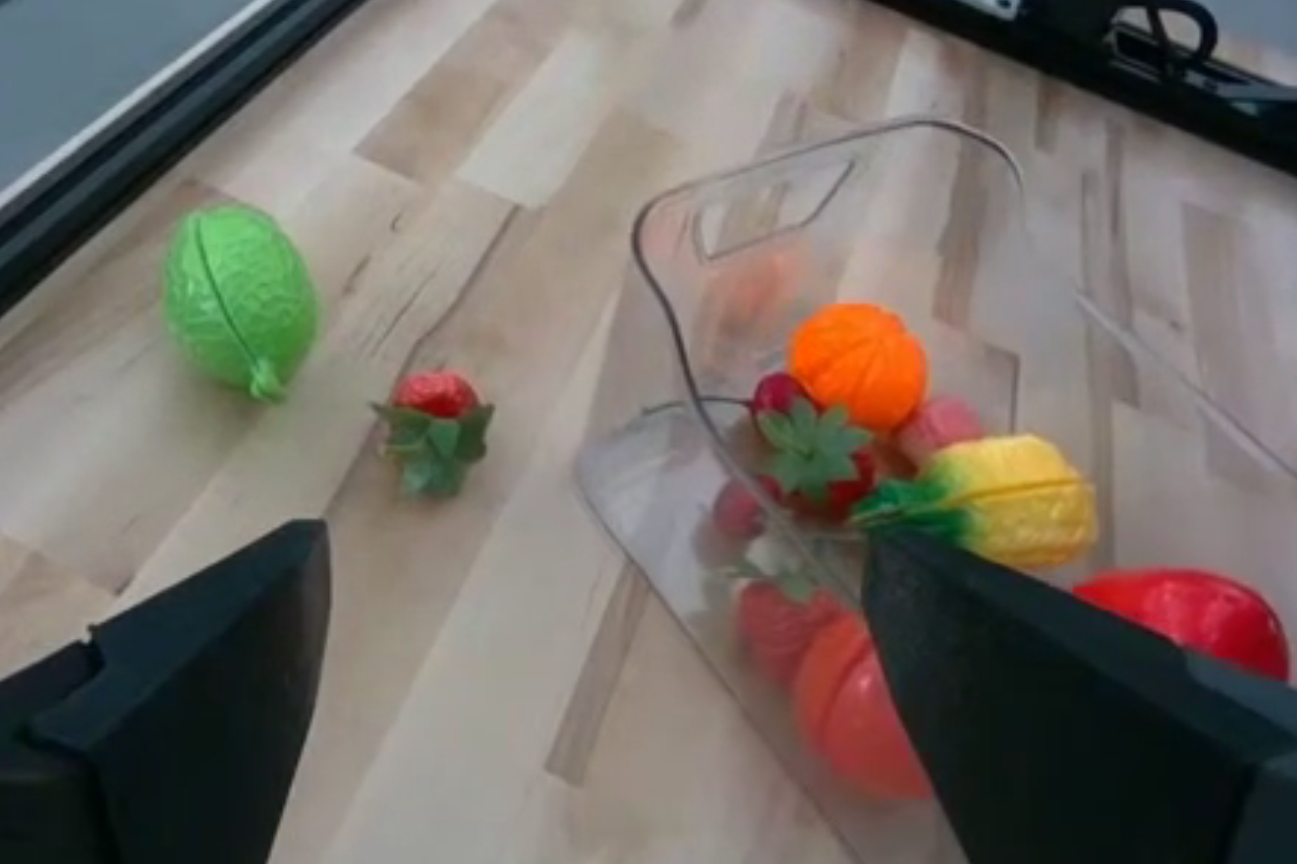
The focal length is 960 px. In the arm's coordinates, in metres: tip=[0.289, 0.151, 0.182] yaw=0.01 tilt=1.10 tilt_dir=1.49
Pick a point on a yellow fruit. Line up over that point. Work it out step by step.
Yellow fruit: at (1003, 496)
Spot straight below the gripper: below the picture
Gap right in the picture ≈ 0.175 m
Gap up in the picture ≈ 0.128 m
Picture right, in the arm's axes = (cos(yaw), sin(yaw)) = (cos(0.01), sin(0.01)) = (1.000, 0.010)
Picture up, in the arm's axes = (-sin(yaw), cos(yaw)) = (-0.010, 1.000)
Move = gap right × picture right + gap up × picture up = 0.175 × (1.000, 0.010) + 0.128 × (-0.010, 1.000) = (0.174, 0.130) m
New position = tip + move = (0.289, 0.151) + (0.174, 0.130) = (0.463, 0.281) m
Distance to move = √(0.174² + 0.130²) = 0.217 m
Lined up before the move (within 0.02 m)? 0.217 ≥ 0.02, so no
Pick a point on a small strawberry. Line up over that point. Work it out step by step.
Small strawberry: at (434, 432)
Spot straight below the gripper: below the picture
Gap right in the picture ≈ -0.012 m
Gap up in the picture ≈ 0.139 m
Picture right, in the arm's axes = (cos(yaw), sin(yaw)) = (cos(0.01), sin(0.01)) = (1.000, 0.010)
Picture up, in the arm's axes = (-sin(yaw), cos(yaw)) = (-0.010, 1.000)
Move = gap right × picture right + gap up × picture up = -0.012 × (1.000, 0.010) + 0.139 × (-0.010, 1.000) = (-0.013, 0.139) m
New position = tip + move = (0.289, 0.151) + (-0.013, 0.139) = (0.276, 0.290) m
Distance to move = √((-0.013)² + 0.139²) = 0.140 m
Lined up before the move (within 0.02 m)? 0.140 ≥ 0.02, so no
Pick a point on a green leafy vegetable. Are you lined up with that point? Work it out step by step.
Green leafy vegetable: at (240, 299)
Spot straight below the gripper: below the picture
Gap right in the picture ≈ -0.077 m
Gap up in the picture ≈ 0.167 m
Picture right, in the arm's axes = (cos(yaw), sin(yaw)) = (cos(0.01), sin(0.01)) = (1.000, 0.010)
Picture up, in the arm's axes = (-sin(yaw), cos(yaw)) = (-0.010, 1.000)
Move = gap right × picture right + gap up × picture up = -0.077 × (1.000, 0.010) + 0.167 × (-0.010, 1.000) = (-0.079, 0.166) m
New position = tip + move = (0.289, 0.151) + (-0.079, 0.166) = (0.210, 0.317) m
Distance to move = √((-0.079)² + 0.166²) = 0.184 m
Lined up (within 0.02 m)? 0.184 ≥ 0.02, so no
